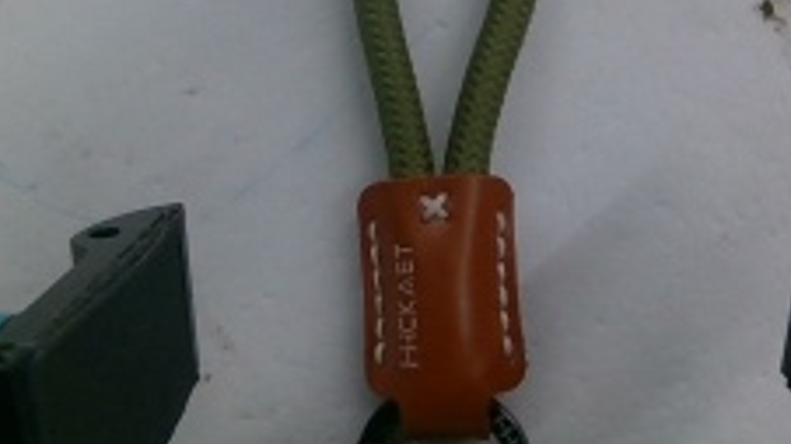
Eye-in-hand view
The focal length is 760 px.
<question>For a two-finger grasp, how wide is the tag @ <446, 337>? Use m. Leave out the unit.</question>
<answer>0.023</answer>
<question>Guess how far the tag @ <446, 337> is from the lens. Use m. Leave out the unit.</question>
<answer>0.111</answer>
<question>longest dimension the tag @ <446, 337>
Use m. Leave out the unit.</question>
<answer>0.038</answer>
